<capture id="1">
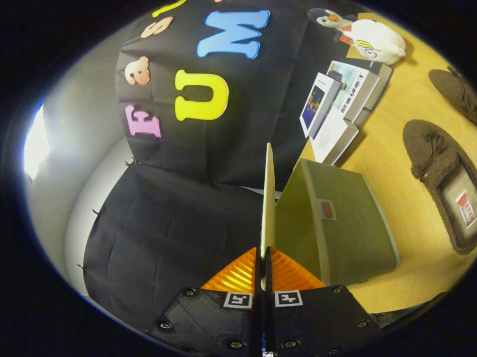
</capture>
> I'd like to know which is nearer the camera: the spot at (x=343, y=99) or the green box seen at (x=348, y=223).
The green box seen at (x=348, y=223)
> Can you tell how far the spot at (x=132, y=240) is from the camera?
~81.9cm
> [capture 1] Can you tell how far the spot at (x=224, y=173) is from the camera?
~117.1cm
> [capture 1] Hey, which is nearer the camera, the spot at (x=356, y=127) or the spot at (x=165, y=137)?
The spot at (x=356, y=127)
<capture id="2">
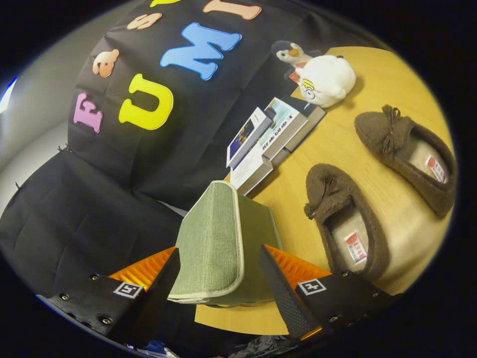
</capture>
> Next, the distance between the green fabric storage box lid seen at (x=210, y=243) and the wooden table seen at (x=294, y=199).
~22.6cm
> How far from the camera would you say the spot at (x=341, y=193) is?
~17.3cm
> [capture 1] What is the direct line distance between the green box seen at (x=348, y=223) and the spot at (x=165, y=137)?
~115.7cm
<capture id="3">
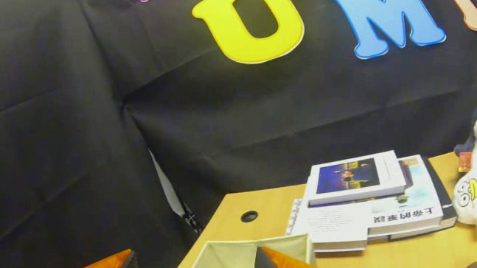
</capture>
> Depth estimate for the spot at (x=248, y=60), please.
~77.8cm
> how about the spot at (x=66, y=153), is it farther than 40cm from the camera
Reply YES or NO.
YES
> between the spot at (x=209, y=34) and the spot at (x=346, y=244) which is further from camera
The spot at (x=209, y=34)
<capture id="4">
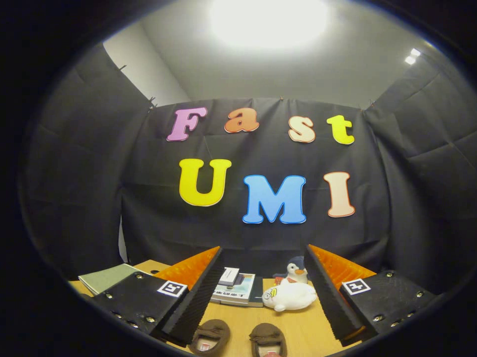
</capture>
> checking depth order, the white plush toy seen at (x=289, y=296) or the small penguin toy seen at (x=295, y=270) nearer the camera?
The white plush toy
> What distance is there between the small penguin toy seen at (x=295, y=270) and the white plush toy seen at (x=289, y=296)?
~14.3cm
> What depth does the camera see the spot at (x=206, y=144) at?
~107.2cm
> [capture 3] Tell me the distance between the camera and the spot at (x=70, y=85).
~77.1cm
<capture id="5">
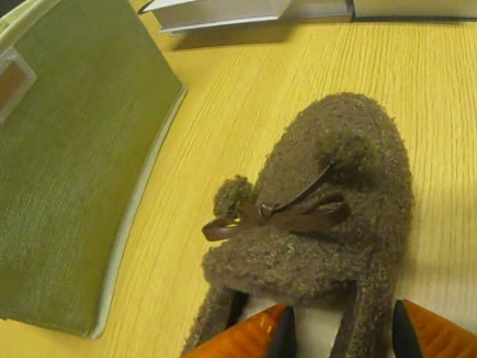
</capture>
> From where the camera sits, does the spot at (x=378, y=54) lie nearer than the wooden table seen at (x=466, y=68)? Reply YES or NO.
NO
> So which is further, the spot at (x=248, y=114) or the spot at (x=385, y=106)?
The spot at (x=248, y=114)
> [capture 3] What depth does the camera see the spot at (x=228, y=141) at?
~90.9cm
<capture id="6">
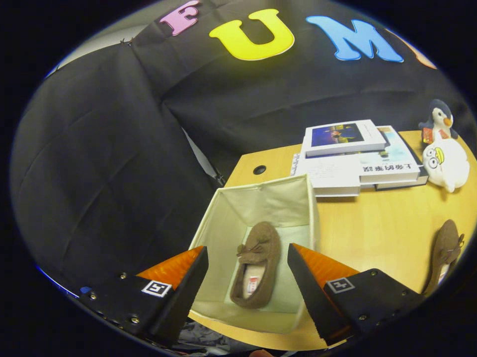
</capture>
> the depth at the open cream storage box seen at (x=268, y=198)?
~31.4cm
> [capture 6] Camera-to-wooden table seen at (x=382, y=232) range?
~22.0cm
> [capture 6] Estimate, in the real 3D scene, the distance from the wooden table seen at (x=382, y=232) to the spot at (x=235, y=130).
~78.9cm
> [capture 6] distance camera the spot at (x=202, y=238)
~26.7cm
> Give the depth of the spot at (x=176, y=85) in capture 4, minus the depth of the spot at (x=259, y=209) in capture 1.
113.7cm
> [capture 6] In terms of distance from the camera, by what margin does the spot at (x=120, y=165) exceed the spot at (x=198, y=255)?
~49.4cm
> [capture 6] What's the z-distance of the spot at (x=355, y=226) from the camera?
~27.5cm
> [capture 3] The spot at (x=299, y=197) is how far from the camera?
~71.2cm
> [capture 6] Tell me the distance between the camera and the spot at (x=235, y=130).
~81.2cm
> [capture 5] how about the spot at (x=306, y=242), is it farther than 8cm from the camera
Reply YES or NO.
YES
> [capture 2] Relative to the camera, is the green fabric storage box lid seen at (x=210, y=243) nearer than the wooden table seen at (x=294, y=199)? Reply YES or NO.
YES
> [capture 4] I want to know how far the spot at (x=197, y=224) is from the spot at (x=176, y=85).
~259.2cm
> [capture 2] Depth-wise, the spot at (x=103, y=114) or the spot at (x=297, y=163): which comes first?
The spot at (x=297, y=163)
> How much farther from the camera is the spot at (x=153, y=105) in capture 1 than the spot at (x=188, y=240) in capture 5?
59.8cm
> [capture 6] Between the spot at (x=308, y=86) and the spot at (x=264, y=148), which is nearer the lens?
The spot at (x=308, y=86)
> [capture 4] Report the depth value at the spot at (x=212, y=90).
~247.2cm
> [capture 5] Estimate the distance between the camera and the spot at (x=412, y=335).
~10.1cm
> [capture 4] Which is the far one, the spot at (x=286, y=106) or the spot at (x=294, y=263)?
The spot at (x=286, y=106)
